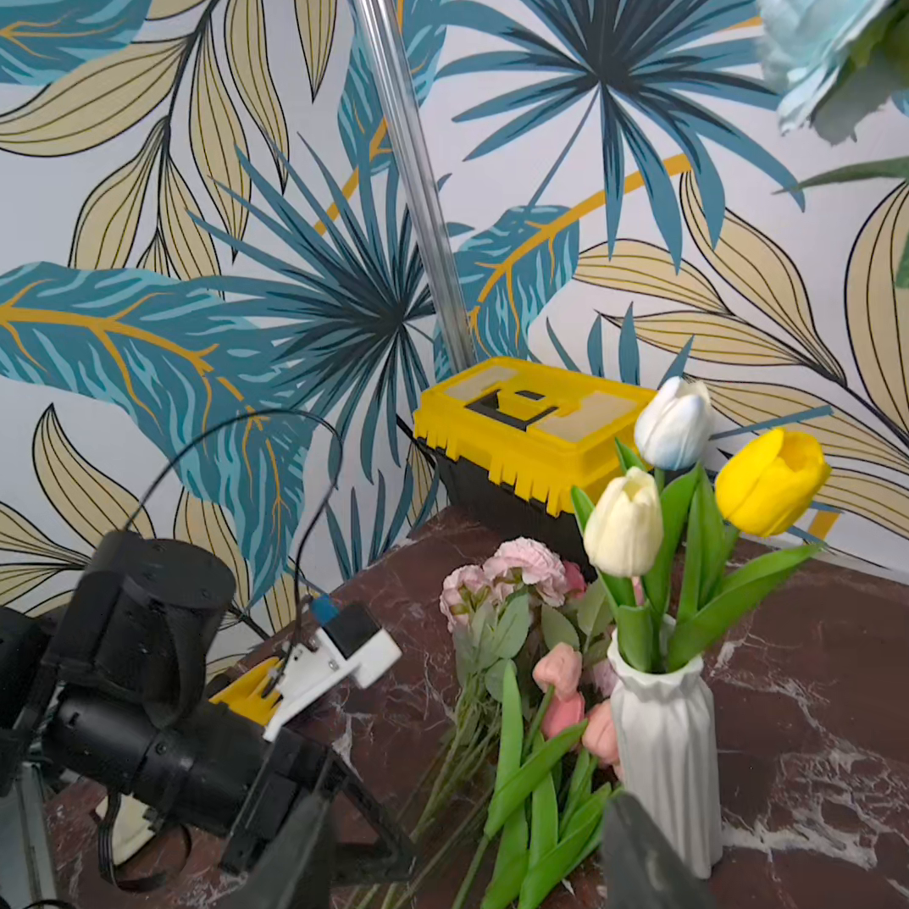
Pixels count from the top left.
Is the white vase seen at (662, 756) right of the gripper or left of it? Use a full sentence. Measured against the claw, the white vase seen at (662, 756) lies right.
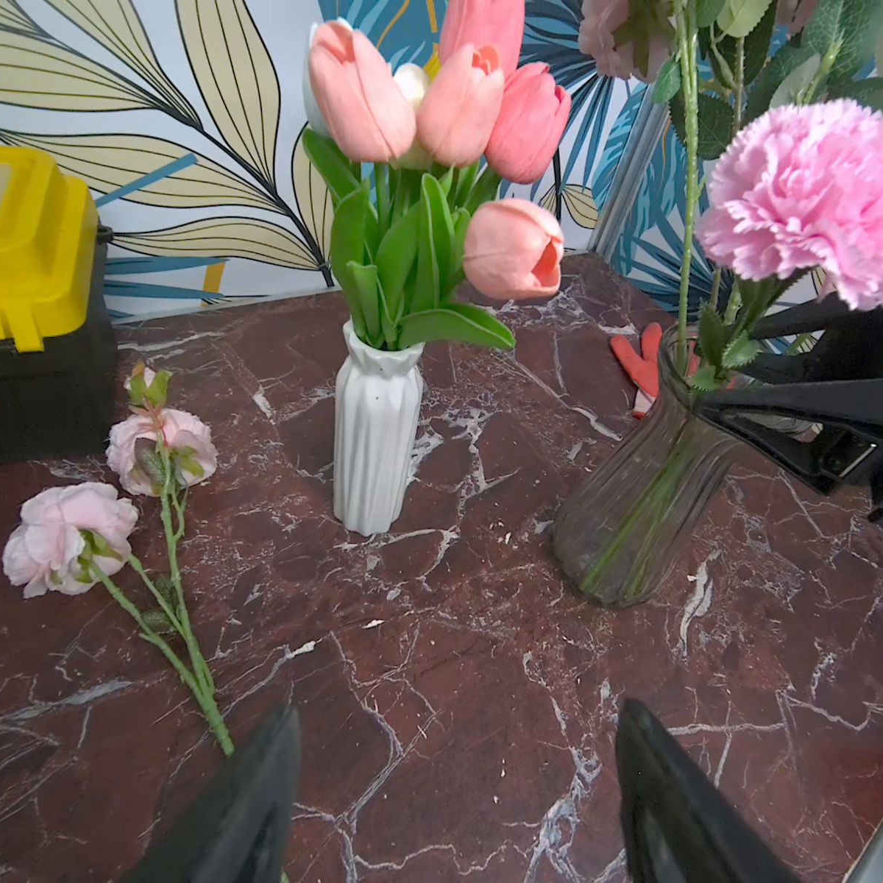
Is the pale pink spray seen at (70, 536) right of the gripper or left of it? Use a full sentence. Measured against the claw, the pale pink spray seen at (70, 536) lies left.
